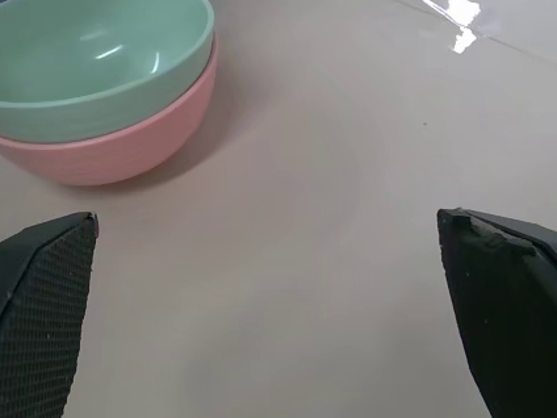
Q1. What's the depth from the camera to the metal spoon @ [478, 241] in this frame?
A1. I don't see the metal spoon anywhere in the frame.

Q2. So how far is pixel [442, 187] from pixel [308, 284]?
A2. 3.2 inches

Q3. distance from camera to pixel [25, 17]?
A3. 10.5 inches

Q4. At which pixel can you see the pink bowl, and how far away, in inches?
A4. [103, 143], 8.1 inches

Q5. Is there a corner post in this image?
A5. No

